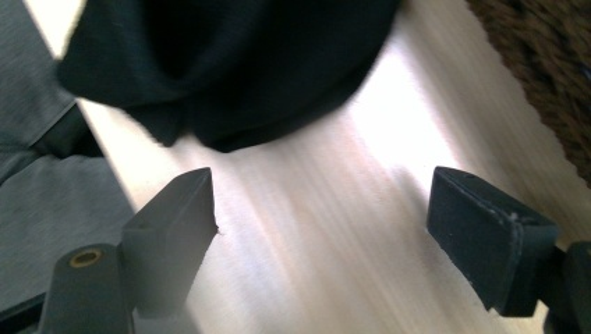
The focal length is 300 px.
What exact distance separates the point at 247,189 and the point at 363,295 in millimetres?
66

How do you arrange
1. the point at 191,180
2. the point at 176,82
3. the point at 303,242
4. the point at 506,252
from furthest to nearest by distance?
the point at 303,242, the point at 176,82, the point at 191,180, the point at 506,252

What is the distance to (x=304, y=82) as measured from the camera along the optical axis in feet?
0.401

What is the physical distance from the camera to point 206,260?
139 mm

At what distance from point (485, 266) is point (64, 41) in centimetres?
19.9

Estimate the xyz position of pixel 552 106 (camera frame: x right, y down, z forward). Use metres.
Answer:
(0.088, -0.021, 0.103)

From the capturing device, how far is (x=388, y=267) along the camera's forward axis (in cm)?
12.3

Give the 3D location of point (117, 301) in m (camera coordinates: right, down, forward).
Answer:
(-0.031, 0.023, 0.052)

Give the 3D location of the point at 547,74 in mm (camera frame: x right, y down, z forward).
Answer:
(82, -30, 98)

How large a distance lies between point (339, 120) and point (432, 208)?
5.2 centimetres

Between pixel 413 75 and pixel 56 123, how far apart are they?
366mm

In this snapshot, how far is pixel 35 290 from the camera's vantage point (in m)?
0.231

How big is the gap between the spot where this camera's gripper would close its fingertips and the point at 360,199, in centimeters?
2.3

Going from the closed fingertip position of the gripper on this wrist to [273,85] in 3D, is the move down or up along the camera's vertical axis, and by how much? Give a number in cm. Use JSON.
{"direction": "up", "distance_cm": 4.0}

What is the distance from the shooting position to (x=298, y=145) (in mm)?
130

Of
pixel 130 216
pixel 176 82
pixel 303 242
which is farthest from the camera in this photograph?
pixel 130 216

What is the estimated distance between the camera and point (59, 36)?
0.497 ft

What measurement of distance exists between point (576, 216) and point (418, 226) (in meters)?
0.054

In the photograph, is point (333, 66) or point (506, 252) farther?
point (333, 66)

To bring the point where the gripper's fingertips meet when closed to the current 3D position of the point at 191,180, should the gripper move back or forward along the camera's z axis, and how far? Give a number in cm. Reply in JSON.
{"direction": "back", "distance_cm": 2.6}

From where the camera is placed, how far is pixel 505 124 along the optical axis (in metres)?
0.113

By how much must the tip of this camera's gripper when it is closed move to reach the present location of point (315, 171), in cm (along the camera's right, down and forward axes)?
(0.0, -0.4, 1.6)

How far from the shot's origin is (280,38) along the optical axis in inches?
4.74

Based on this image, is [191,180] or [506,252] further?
[191,180]

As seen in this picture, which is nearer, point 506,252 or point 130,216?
point 506,252

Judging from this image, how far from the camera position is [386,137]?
0.122 meters

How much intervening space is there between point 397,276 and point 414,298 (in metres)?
0.011
